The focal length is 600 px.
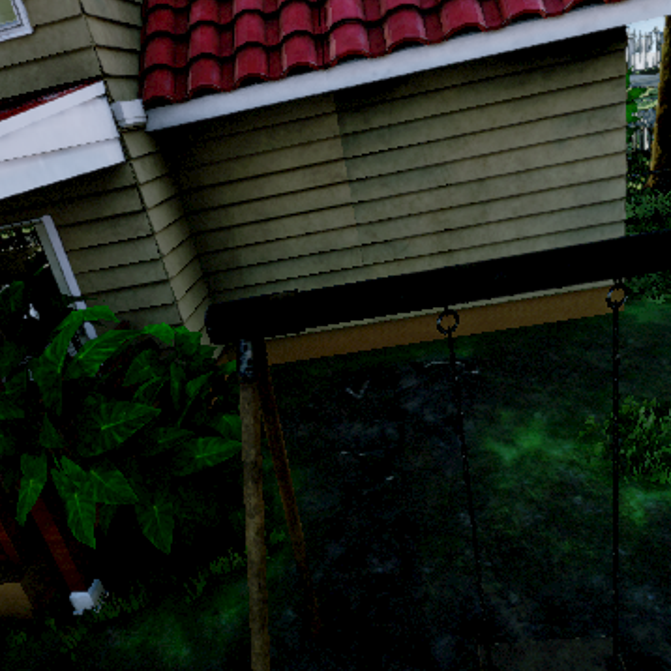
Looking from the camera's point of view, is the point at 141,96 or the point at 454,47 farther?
the point at 141,96

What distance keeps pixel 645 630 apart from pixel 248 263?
220 inches

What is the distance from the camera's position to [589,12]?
5.83m

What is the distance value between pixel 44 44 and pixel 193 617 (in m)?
5.18

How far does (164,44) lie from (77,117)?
75.3 inches

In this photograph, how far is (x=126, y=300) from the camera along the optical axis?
6.53 metres

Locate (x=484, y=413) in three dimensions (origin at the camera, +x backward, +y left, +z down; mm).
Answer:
(-5804, -1438, 773)

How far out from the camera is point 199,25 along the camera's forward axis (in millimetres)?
6577

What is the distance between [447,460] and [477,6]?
14.1 feet

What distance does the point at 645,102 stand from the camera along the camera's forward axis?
28.6 m

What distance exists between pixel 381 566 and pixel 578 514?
4.82ft

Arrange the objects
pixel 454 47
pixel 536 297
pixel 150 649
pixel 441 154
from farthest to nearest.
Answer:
pixel 536 297, pixel 441 154, pixel 454 47, pixel 150 649

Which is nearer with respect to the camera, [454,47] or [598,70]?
[454,47]

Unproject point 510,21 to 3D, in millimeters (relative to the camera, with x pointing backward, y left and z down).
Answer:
(-5847, -1631, -2909)

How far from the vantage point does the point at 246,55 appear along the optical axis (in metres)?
6.24

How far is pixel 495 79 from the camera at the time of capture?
21.4ft

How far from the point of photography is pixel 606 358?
635cm

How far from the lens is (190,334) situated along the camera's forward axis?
175 inches

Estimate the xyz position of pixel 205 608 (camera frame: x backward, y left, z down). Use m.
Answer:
(-4.09, 0.92, 1.93)

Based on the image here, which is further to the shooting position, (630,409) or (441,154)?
(441,154)

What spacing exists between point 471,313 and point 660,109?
664 centimetres

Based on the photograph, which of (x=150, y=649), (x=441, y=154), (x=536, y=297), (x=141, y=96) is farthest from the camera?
(x=536, y=297)

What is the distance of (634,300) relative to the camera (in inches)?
299
